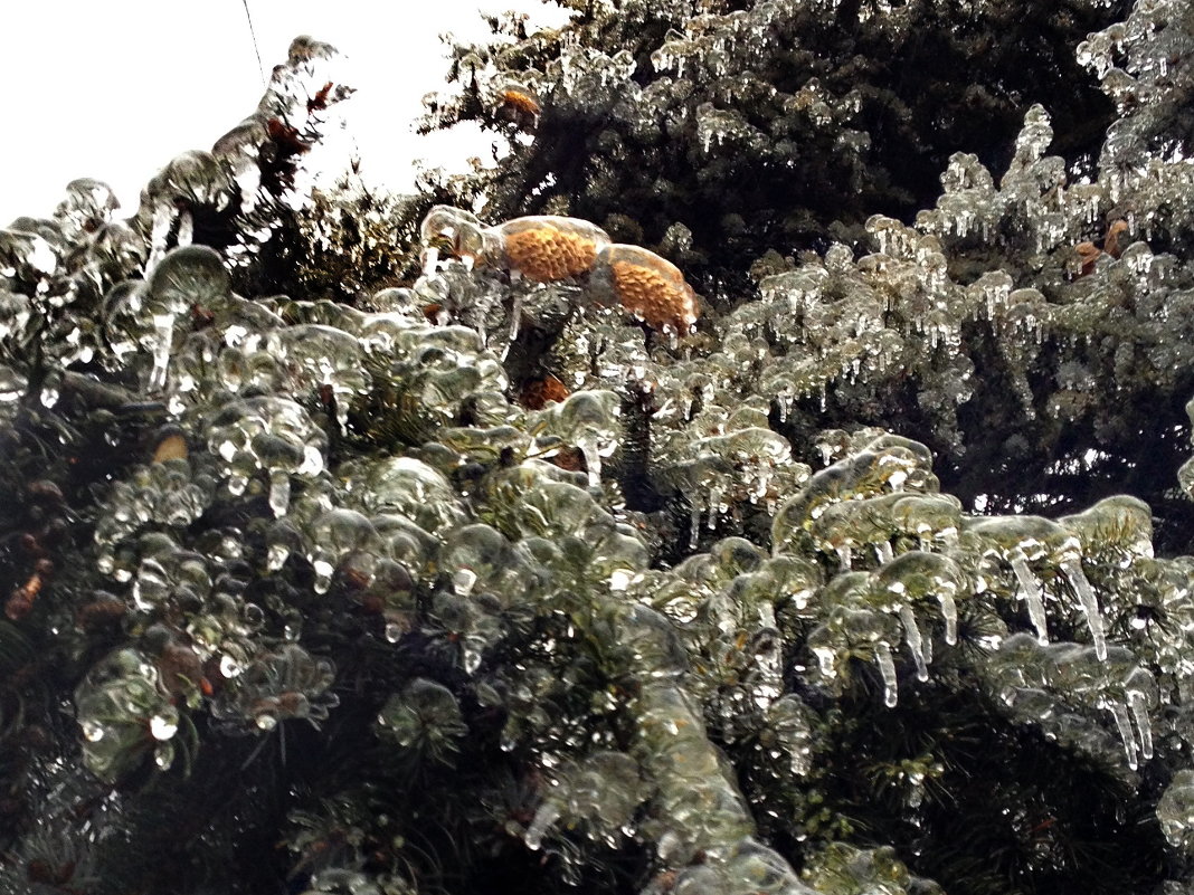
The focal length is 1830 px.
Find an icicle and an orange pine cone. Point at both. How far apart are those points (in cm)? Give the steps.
Icicle: at (1087, 603), depth ≈ 89.3 cm
Orange pine cone: at (550, 246), depth ≈ 133.3 cm
Offset across the image ≈ 35.2 cm
Depth offset = 133.3 - 89.3 = 44.0 cm
Total distance = √(offset across the image² + depth offset²) = √(35.2² + 44.0²) = 56.3 cm
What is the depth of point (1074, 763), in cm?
92.8
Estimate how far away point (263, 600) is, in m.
0.843
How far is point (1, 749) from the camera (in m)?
0.814
